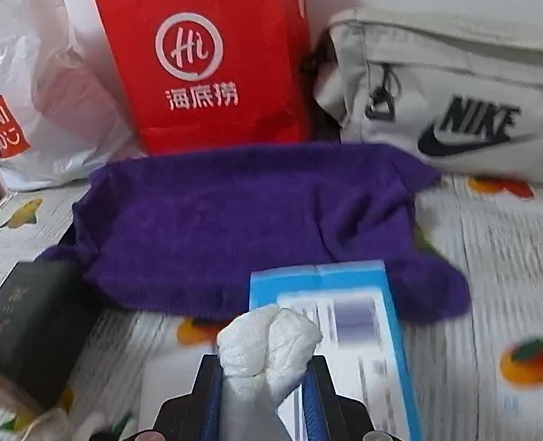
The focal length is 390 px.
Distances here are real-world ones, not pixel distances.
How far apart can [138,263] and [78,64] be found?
0.317 metres

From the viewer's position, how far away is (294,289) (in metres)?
0.235

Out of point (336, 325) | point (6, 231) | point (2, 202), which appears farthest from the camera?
point (2, 202)

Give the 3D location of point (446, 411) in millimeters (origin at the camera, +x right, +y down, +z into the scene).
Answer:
(115, 120, 213)

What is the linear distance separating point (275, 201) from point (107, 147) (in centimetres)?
26.5

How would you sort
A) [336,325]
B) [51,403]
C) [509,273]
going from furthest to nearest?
[509,273]
[51,403]
[336,325]

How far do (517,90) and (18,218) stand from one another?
65.8cm

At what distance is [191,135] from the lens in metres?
0.495

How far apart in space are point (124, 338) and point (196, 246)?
0.112 metres

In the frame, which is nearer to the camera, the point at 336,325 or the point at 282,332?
the point at 282,332

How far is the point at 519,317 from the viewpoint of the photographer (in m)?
0.258

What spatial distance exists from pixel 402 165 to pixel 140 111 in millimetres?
339

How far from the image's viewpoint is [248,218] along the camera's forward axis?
0.392m

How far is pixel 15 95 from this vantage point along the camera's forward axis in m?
0.401

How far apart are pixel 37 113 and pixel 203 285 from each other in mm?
338

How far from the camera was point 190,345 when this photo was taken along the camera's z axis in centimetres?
28.3

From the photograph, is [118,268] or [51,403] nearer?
[51,403]

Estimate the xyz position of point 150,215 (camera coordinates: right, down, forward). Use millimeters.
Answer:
(-135, -8, 423)

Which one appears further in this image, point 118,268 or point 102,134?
point 102,134

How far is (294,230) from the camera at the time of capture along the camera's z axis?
0.367 m

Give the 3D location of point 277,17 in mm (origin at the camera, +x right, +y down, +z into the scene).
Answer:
(8, -218, 377)

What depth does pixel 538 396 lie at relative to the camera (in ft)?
0.664

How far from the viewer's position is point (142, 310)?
12.01 inches
